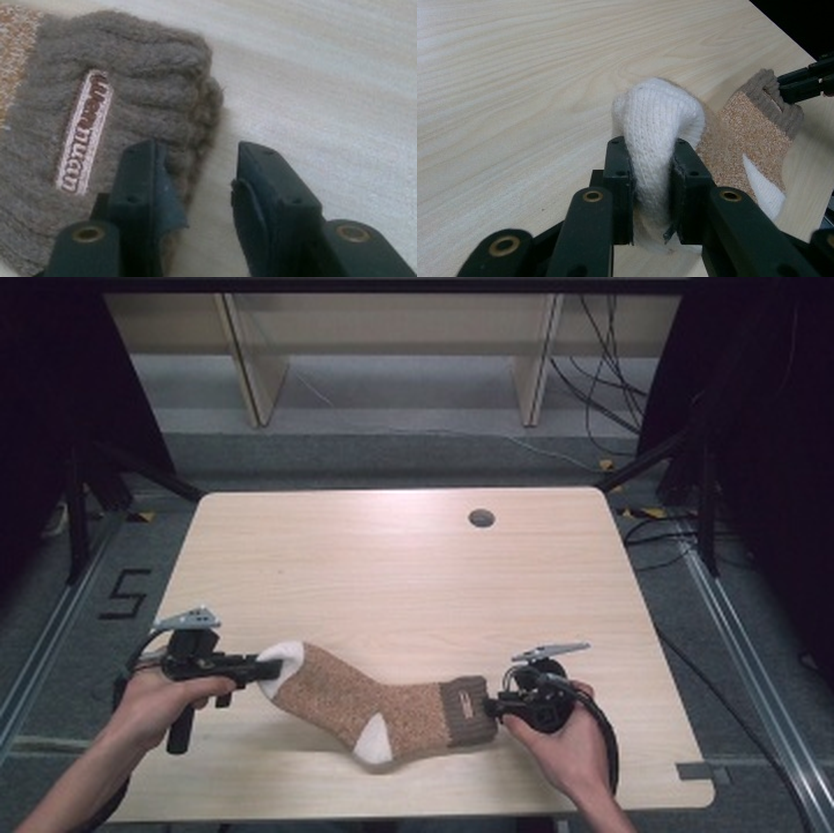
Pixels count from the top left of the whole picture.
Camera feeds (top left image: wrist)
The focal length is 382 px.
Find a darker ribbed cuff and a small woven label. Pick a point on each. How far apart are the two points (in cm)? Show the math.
Darker ribbed cuff: pixel (133, 76), depth ≈ 11.6 cm
Small woven label: pixel (84, 128), depth ≈ 11.6 cm
Offset in the image plane ≈ 2.2 cm
Depth offset = 11.6 - 11.6 = 0.0 cm
Straight-line distance = sqrt(offset in the image plane^2 + depth offset^2) = sqrt(2.2^2 + 0.0^2) = 2.2 cm
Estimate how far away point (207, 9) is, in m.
0.158
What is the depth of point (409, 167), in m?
0.126
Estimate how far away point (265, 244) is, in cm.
7.8
